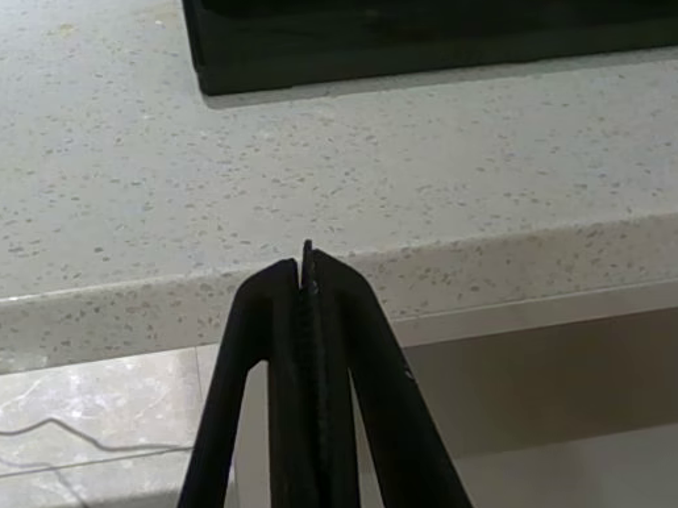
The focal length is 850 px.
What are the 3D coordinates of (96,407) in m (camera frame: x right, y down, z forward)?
(-0.396, 0.251, 1.332)

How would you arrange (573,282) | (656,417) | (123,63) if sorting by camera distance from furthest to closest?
(656,417), (123,63), (573,282)

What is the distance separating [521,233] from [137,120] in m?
0.193

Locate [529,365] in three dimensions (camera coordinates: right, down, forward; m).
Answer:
(0.176, 0.107, 0.821)

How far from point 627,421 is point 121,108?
1.819 feet

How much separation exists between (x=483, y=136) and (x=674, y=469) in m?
0.464

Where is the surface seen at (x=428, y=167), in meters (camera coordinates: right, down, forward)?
(0.038, -0.037, 0.392)

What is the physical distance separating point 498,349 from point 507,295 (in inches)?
18.59

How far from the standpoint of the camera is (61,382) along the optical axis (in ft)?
4.505

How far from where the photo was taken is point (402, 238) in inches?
13.78

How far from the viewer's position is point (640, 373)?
82.1cm

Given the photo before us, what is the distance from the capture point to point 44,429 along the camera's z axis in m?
1.290

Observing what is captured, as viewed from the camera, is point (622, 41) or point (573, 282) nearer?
point (573, 282)

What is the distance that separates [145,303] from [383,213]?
0.353ft

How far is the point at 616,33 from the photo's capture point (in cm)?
46.9

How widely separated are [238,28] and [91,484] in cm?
92.6

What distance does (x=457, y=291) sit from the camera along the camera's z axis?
364 millimetres

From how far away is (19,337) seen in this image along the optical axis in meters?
0.318

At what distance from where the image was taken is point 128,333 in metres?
0.329

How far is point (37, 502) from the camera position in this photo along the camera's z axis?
1.190 m

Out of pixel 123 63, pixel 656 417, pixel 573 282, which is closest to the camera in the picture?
pixel 573 282

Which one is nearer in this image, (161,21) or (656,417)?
(161,21)
